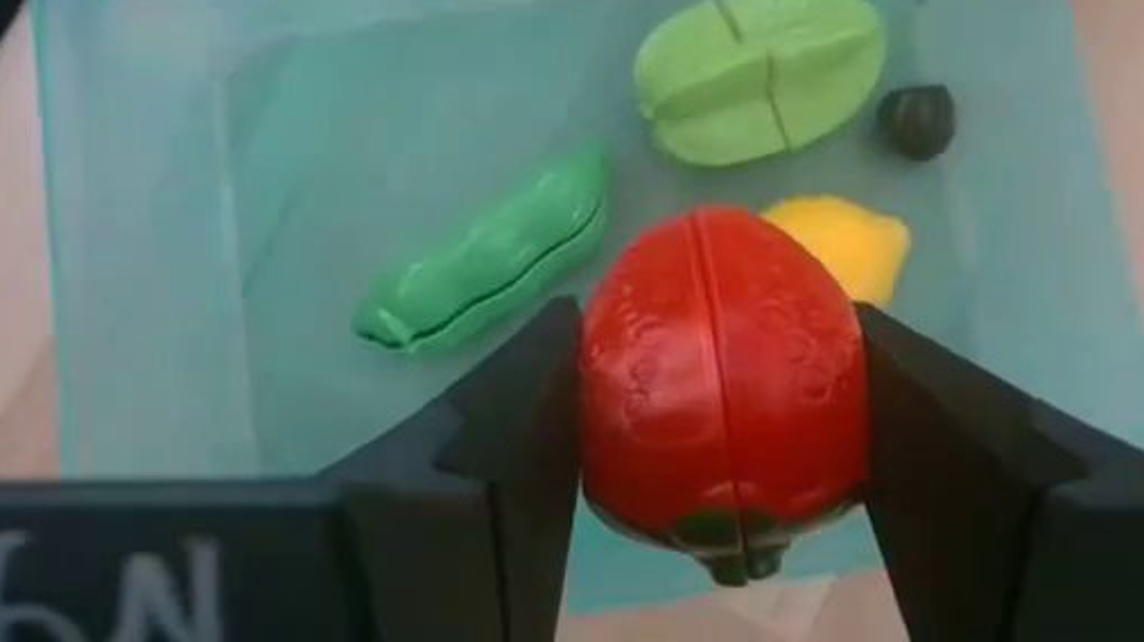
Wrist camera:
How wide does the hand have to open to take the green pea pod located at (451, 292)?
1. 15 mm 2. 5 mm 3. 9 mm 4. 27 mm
4
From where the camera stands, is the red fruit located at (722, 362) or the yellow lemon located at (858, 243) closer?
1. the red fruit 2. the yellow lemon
1
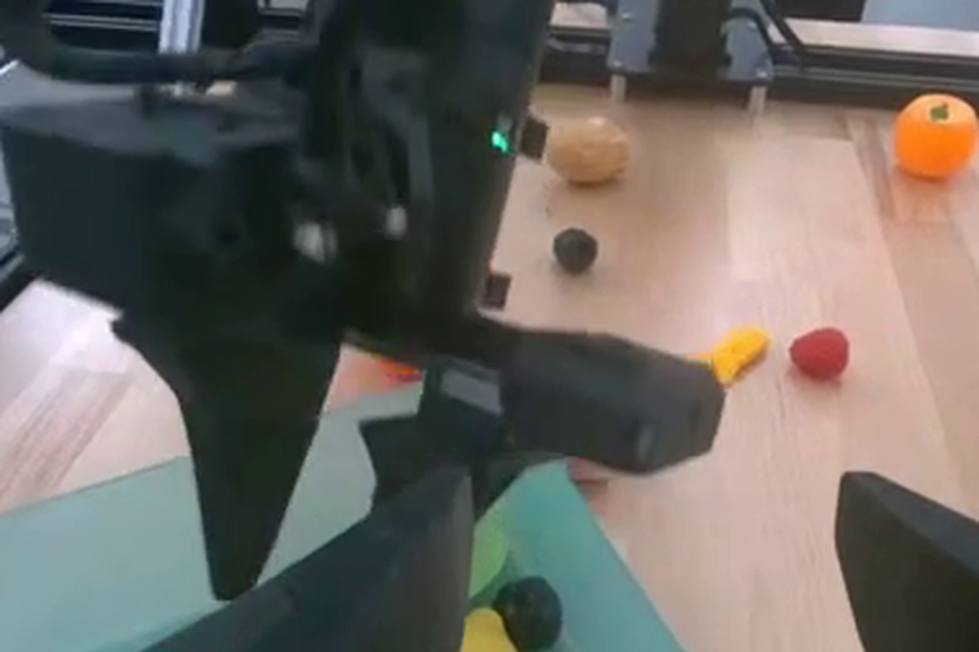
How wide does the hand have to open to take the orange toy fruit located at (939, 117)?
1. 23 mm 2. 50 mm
2
